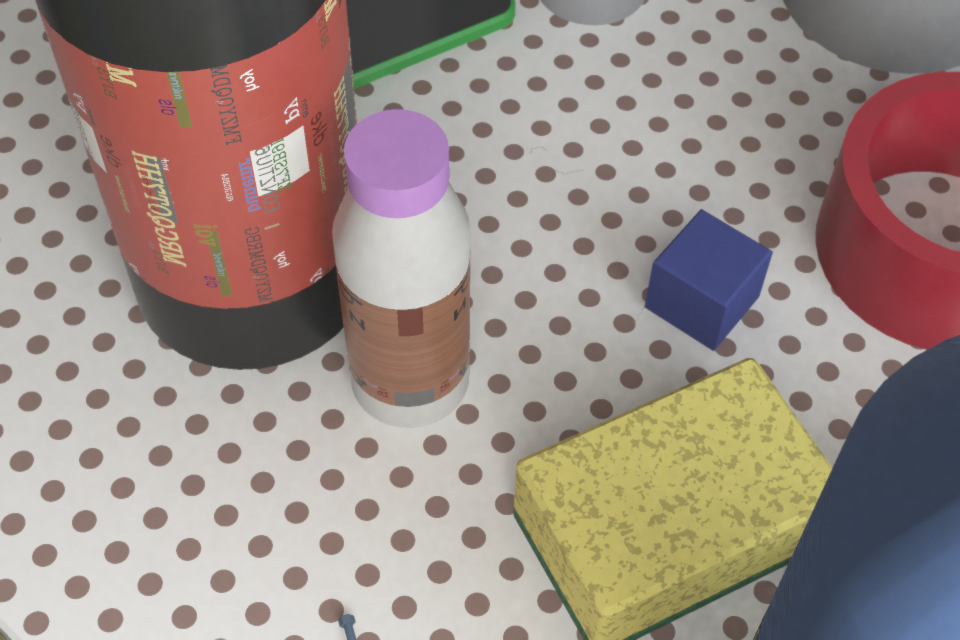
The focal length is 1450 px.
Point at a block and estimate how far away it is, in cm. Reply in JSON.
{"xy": [707, 279], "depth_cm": 50.8}
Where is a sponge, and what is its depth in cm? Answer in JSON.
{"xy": [671, 502], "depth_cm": 45.2}
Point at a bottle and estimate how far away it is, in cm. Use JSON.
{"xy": [403, 271], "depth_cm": 43.3}
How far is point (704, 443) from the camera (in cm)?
46.4
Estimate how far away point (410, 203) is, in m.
0.413
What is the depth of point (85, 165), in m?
0.572
